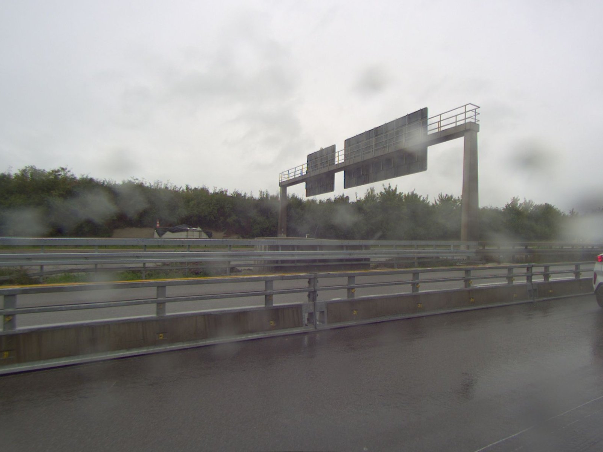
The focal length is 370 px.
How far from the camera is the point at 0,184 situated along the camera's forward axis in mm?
30502

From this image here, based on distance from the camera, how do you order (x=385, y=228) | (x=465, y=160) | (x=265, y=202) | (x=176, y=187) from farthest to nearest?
(x=385, y=228) > (x=265, y=202) > (x=176, y=187) > (x=465, y=160)

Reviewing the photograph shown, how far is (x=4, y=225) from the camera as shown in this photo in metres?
29.0

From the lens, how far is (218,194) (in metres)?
40.3

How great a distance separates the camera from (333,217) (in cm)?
4557

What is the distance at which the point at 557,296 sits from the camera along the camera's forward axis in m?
7.51

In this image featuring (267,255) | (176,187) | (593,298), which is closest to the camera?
(593,298)

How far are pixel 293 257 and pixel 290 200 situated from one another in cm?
3025

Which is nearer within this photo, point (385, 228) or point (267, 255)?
point (267, 255)

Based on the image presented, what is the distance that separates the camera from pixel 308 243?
14.6 meters

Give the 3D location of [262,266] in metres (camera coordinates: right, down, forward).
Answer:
(-1.44, 1.43, 13.76)

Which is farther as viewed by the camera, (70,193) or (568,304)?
(70,193)

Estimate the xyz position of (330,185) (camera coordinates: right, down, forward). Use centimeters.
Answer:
(270, -361, 3481)

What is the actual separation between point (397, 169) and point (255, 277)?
19657 mm

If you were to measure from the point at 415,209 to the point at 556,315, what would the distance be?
48498 millimetres

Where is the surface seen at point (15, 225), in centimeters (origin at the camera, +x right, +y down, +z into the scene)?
(-2280, -4, 2927)

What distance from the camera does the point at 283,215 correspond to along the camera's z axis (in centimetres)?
4110

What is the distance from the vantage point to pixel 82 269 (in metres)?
10.7

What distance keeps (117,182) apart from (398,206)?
115 ft

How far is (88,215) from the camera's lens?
1271 inches

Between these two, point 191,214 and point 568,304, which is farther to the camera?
point 191,214

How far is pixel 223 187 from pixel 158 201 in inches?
279

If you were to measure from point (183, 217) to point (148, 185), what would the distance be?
4722 mm
